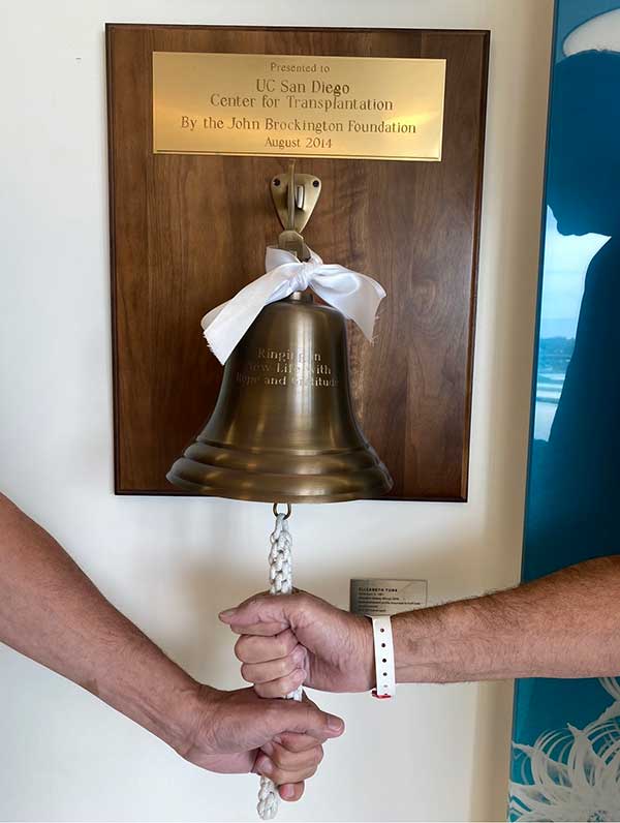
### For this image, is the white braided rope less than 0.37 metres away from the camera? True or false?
False

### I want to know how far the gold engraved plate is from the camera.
Around 0.976 metres

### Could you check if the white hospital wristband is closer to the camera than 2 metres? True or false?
True

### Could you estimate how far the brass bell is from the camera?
Around 0.834 metres

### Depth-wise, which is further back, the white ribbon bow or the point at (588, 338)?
The point at (588, 338)

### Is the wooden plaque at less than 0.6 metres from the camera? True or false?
False

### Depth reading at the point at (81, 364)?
Around 1.029 metres

